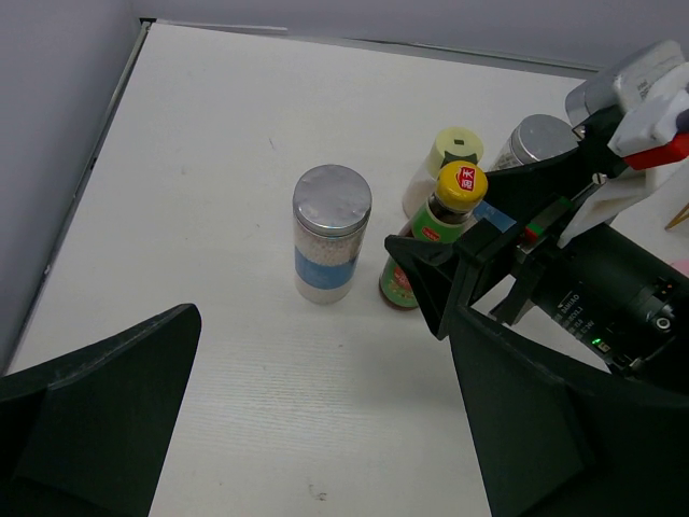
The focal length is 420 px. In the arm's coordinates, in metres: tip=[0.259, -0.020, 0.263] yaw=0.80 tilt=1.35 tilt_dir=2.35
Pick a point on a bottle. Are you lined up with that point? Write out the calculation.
Bottle: pixel (455, 144)
Where the gripper would land, going straight down: (308, 412)
Gap right in the image: about 0.126 m
Gap up in the image: about 0.223 m
Image right, in the arm's axes = (cos(yaw), sin(yaw)) = (cos(0.80), sin(0.80)) = (0.697, 0.717)
Image up, in the arm's axes = (-sin(yaw), cos(yaw)) = (-0.717, 0.697)
Move = gap right * image right + gap up * image up = 0.126 * (0.697, 0.717) + 0.223 * (-0.717, 0.697) = (-0.072, 0.246) m
Goal = tip + move = (0.259, -0.020) + (-0.072, 0.246) = (0.187, 0.226) m
Length of the move = sqrt((-0.072)^2 + 0.246^2) = 0.256 m
Lined up (within 0.02 m)? 0.256 >= 0.02, so no
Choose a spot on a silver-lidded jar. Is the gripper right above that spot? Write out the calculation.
Silver-lidded jar: pixel (331, 199)
Where the gripper would land, going straight down: (308, 412)
Gap right in the image: about 0.008 m
Gap up in the image: about 0.124 m
Image right, in the arm's axes = (cos(yaw), sin(yaw)) = (cos(0.80), sin(0.80)) = (0.697, 0.717)
Image up, in the arm's axes = (-sin(yaw), cos(yaw)) = (-0.717, 0.697)
Move = gap right * image right + gap up * image up = 0.008 * (0.697, 0.717) + 0.124 * (-0.717, 0.697) = (-0.083, 0.092) m
Goal = tip + move = (0.259, -0.020) + (-0.083, 0.092) = (0.176, 0.072) m
Length of the move = sqrt((-0.083)^2 + 0.092^2) = 0.124 m
Lined up (within 0.02 m)? 0.124 >= 0.02, so no
